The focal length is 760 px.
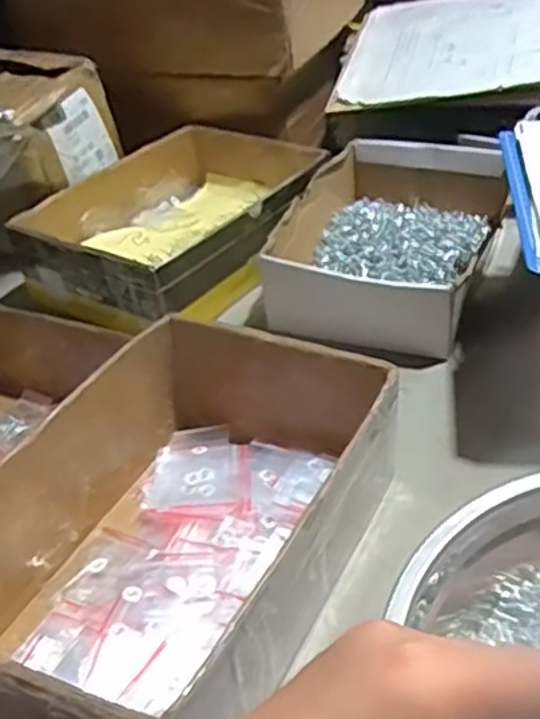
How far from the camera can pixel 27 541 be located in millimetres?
418

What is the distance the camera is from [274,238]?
0.614m

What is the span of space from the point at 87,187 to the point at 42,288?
0.359ft

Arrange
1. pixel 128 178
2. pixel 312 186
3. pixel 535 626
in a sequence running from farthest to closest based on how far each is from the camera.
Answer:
pixel 128 178 → pixel 312 186 → pixel 535 626

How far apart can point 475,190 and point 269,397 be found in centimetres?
37.5

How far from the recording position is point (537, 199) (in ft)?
1.588

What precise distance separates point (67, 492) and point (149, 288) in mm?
196

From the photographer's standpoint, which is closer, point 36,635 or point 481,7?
point 36,635

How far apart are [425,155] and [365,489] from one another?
1.398 ft

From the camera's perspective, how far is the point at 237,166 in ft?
2.614

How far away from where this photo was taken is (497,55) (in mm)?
759

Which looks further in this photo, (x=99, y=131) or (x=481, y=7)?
(x=481, y=7)

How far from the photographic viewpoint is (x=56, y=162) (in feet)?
2.287

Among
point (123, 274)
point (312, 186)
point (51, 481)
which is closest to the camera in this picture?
point (51, 481)

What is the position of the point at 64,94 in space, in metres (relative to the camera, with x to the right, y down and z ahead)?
(-0.174, -0.224, 0.701)

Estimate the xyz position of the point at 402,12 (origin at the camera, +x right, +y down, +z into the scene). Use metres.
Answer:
(0.148, -0.375, 0.874)

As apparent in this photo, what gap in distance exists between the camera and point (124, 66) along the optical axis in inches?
34.73

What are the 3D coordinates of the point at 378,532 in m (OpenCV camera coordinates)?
(0.067, 0.106, 0.449)

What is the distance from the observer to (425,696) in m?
0.206

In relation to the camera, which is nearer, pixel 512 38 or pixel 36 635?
pixel 36 635

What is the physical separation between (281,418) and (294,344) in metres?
0.062

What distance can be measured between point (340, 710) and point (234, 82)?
676 mm

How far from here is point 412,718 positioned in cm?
20.3
